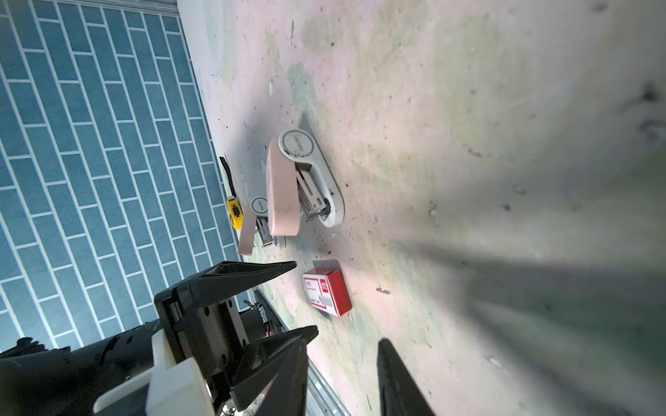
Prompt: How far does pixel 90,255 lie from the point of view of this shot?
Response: 0.602 metres.

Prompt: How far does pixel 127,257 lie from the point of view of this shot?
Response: 0.640 metres.

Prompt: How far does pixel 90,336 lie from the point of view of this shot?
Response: 0.612 metres.

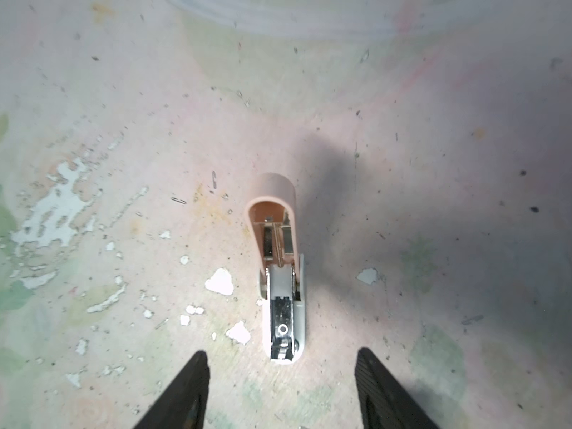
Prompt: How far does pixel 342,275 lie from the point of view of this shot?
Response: 0.158 metres.

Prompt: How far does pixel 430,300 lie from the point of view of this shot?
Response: 0.150 metres.

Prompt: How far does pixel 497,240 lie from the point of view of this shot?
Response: 0.148 metres.

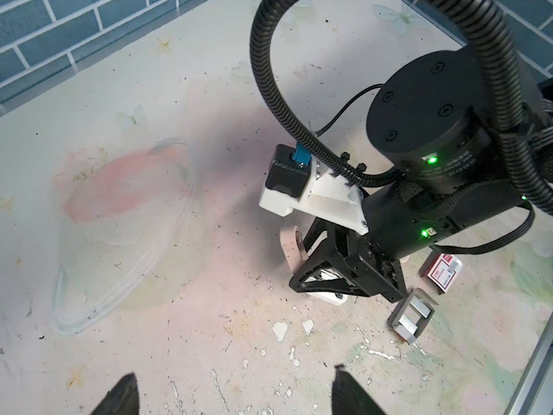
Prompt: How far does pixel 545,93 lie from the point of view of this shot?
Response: 0.204 metres.

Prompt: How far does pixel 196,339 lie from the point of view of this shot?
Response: 0.324 metres.

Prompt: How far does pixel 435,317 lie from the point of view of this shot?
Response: 0.410 metres.

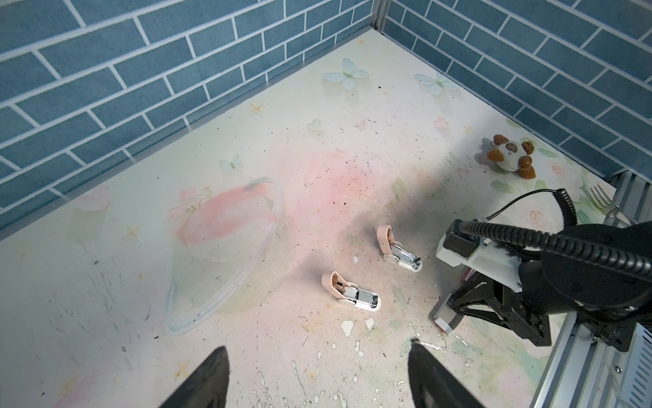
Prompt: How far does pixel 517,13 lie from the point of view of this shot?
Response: 0.506 metres.

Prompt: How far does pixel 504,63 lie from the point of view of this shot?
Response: 0.568 metres.

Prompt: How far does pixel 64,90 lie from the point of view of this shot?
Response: 0.326 metres.

